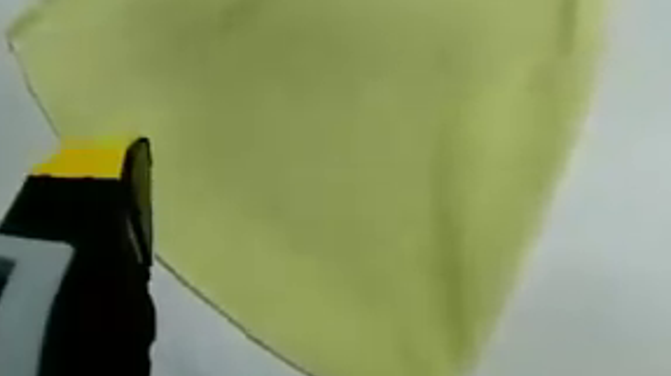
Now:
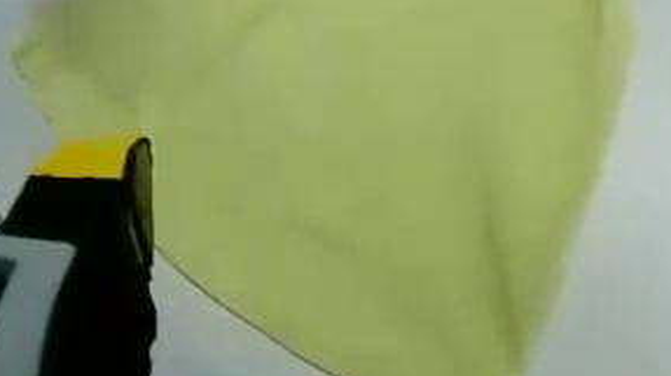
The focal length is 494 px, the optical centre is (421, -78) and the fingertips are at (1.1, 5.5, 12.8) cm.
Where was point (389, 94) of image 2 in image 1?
[364, 94]
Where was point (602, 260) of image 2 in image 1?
[557, 268]
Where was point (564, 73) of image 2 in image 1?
[533, 84]
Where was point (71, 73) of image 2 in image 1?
[62, 56]
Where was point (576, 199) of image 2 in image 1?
[535, 208]
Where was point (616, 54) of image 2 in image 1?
[585, 69]
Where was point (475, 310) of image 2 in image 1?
[428, 310]
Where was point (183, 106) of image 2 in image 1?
[171, 96]
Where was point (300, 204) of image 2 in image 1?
[273, 197]
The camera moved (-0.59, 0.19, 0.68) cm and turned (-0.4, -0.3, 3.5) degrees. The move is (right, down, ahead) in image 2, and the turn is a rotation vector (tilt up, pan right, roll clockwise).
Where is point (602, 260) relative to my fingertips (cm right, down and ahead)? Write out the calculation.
Match in image 1: (557, 268)
Lens distortion: too large to triangulate
Depth: about 13.4 cm
Right of the camera: about 6.3 cm
Down from the camera: about 11.8 cm
From the fingertips = (right, down, depth) - fingertips = (6.3, 11.8, 13.4) - (1.1, 5.5, 12.8) = (5.2, 6.3, 0.6) cm
If I closed now, would that point be between the fingertips? no
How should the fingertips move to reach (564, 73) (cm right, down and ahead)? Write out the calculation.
Match in image 1: (533, 84)
Lens distortion: too large to triangulate
Depth: about 19.3 cm
Right of the camera: about 5.9 cm
Down from the camera: about 6.3 cm
From the fingertips = (right, down, depth) - fingertips = (5.9, 6.3, 19.3) - (1.1, 5.5, 12.8) = (4.8, 0.8, 6.5) cm
If I closed now, would that point be between the fingertips? no
